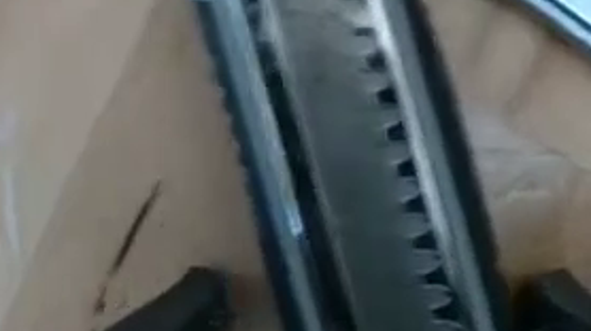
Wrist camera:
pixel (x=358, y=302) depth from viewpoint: 89 millimetres
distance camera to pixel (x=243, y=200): 99 millimetres
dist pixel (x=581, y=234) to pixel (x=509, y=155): 15 millimetres
